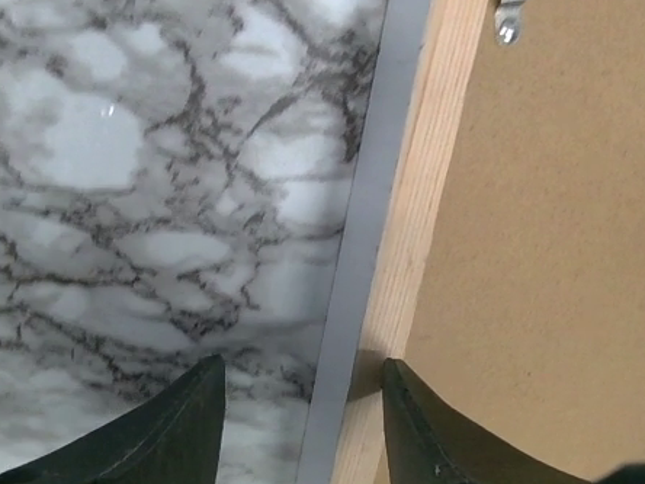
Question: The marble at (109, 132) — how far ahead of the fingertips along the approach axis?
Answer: 1 in

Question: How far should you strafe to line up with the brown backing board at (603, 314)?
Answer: 4 in to the right

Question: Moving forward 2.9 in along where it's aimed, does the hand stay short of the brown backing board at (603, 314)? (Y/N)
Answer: N

